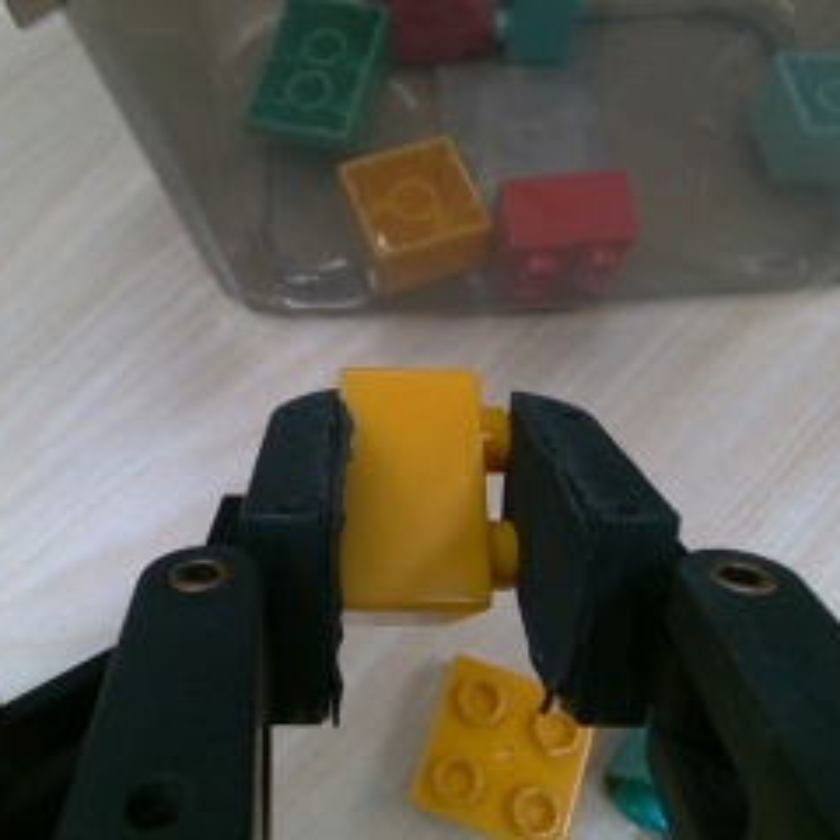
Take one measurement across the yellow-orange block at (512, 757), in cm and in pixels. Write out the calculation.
Physical size ~ 3.1 cm
Endpoints: (430, 730), (580, 780)
Size in pixels = sqrt((580 - 430)**2 + (780 - 730)**2) = 158 px
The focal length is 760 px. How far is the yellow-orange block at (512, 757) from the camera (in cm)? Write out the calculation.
Distance from the camera = focal length * physical size / size in pixels = 760 * 3.1 / 158 = 14.9 cm
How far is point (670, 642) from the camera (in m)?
0.073
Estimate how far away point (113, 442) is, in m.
0.207
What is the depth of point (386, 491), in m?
0.102
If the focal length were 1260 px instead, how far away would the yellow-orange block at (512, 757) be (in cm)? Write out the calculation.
Distance from the camera = focal length * physical size / size in pixels = 1260 * 3.1 / 158 = 24.7 cm
